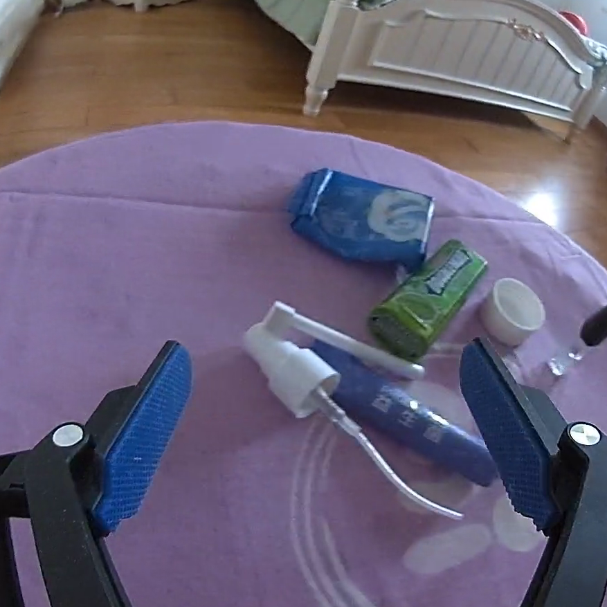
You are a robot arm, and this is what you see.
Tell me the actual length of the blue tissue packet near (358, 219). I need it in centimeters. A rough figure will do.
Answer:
About 8 centimeters
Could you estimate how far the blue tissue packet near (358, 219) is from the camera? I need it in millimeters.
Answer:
About 241 millimeters
